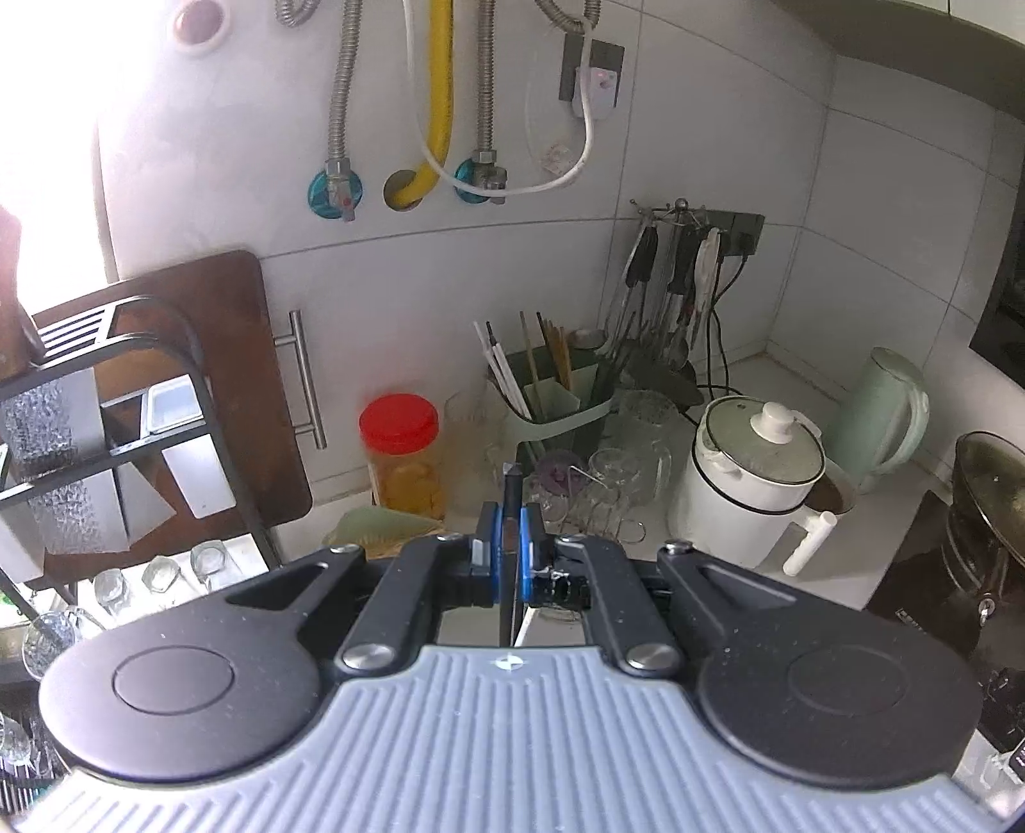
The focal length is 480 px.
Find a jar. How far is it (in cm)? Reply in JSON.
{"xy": [396, 423], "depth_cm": 53.4}
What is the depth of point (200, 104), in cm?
29.8
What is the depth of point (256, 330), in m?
0.423
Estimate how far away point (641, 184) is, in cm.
62.8
